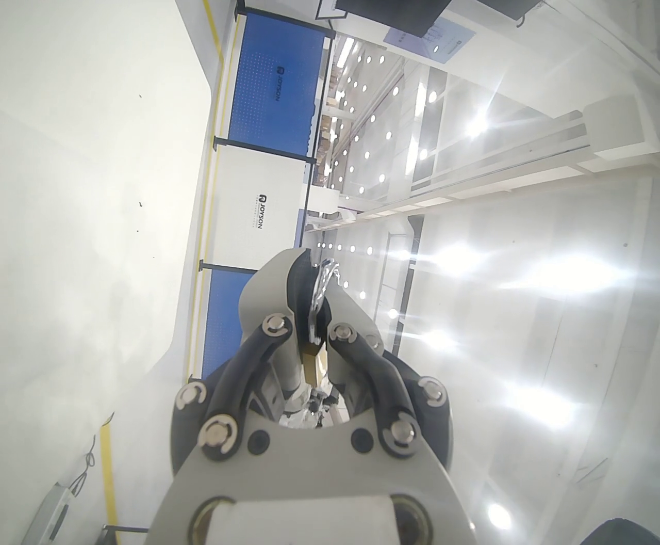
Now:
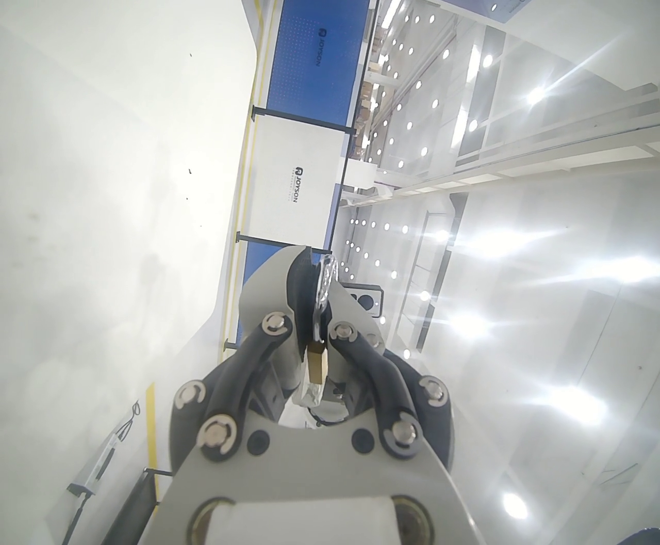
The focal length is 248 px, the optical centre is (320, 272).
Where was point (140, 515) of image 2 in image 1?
out of view
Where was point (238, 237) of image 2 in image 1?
[201, 265]
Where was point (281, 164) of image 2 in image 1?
[244, 192]
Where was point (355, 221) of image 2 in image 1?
[321, 244]
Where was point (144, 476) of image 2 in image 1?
[103, 534]
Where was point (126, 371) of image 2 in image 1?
[72, 413]
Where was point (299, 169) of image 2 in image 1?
[262, 196]
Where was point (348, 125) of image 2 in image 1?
[309, 155]
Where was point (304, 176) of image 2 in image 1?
[268, 203]
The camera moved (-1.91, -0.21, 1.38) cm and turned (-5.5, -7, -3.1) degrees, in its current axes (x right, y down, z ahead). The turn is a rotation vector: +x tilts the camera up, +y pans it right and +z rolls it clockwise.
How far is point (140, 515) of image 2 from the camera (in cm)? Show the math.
Match in image 1: out of view, so can't triangulate
Estimated depth ≈ 145.4 cm
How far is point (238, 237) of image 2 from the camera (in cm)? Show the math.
Match in image 1: (201, 265)
Lens distortion: small
Without the rotation = (201, 265) rotated by (5.5, 7, 3.1) degrees = (237, 237)
Shift in x = 237 - 238 = -1 px, too small to triangulate
Estimated depth ≈ 302.4 cm
